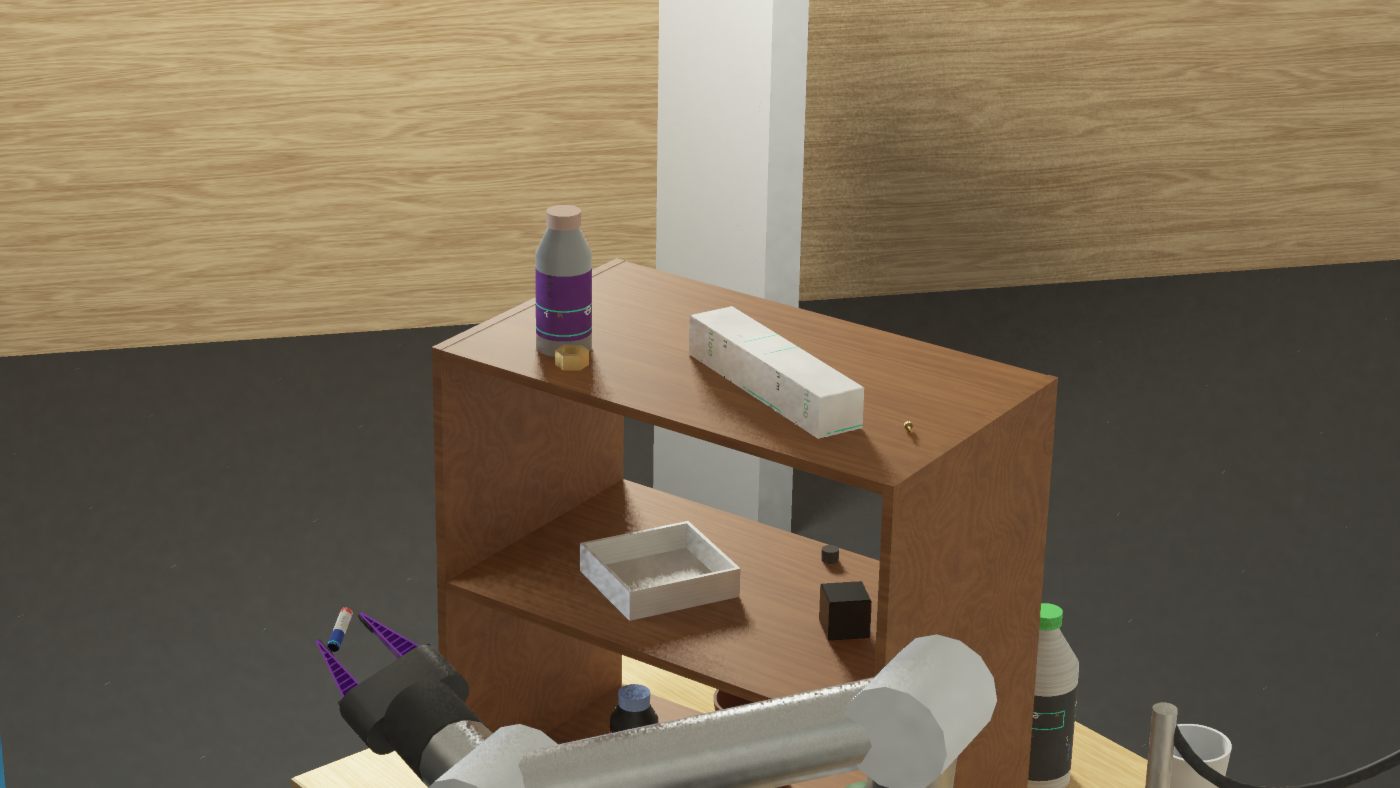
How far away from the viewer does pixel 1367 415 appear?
5.737 metres

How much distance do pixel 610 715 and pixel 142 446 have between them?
2860mm

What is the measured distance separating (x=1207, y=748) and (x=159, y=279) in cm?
367.3

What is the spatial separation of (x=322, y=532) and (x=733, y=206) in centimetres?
97.3

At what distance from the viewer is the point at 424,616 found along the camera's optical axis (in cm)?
488.2

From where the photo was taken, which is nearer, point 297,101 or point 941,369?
point 941,369

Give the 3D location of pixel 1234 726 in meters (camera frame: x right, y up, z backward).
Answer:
(0.865, -0.538, -4.588)

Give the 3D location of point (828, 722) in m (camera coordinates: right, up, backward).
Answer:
(0.096, -0.246, -2.120)

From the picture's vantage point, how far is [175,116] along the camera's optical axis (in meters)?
5.769

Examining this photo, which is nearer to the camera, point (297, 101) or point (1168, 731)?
point (1168, 731)

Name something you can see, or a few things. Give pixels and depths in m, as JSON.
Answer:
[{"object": "nut", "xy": [572, 357], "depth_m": 2.450}, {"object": "battery", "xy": [340, 629], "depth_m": 2.400}]

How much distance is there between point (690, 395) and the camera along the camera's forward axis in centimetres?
241.1

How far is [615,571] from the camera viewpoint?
2.603 metres

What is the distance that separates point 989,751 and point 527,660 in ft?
1.548

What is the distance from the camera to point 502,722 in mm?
2719

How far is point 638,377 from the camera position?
8.018ft

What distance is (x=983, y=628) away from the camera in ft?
8.065

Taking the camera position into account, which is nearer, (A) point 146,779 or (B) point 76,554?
(A) point 146,779
